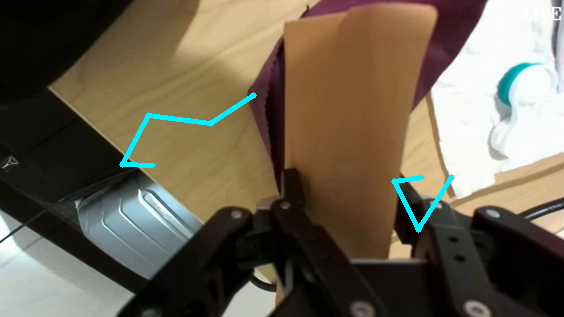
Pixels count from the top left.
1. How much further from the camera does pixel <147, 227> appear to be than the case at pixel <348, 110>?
It's 0.751 m farther away.
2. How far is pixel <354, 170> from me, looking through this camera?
Looks like 0.130 m.
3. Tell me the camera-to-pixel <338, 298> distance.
It's about 0.072 m away.
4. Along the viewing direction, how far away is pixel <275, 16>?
Estimated at 0.176 m.
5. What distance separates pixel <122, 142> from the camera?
Depth: 0.195 m.
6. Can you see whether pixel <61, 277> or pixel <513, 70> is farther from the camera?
Pixel <61, 277>, by depth.
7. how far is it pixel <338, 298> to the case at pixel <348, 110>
About 0.072 m, straight-line.
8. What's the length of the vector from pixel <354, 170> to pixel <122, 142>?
~0.142 m
